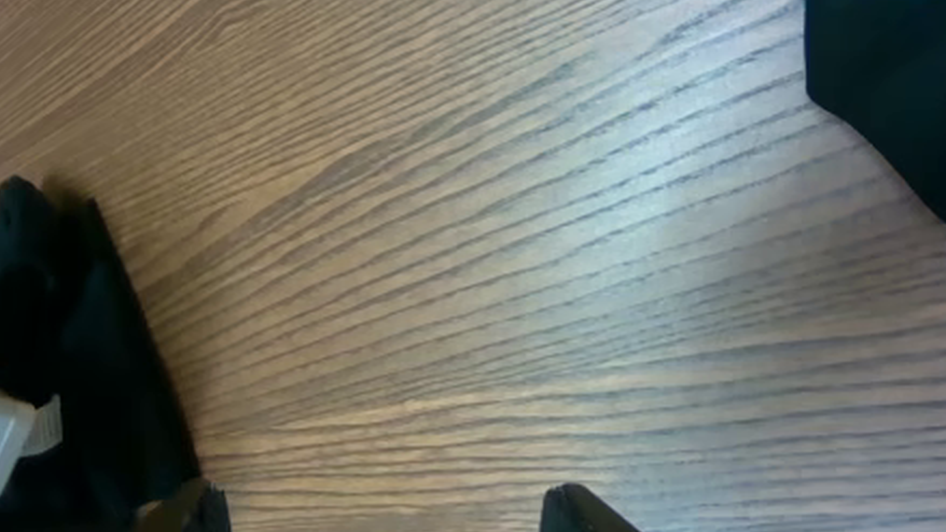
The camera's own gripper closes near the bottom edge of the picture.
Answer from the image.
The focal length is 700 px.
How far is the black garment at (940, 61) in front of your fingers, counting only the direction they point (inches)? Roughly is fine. approx. 5 inches
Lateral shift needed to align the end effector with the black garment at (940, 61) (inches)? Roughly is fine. 6 inches right
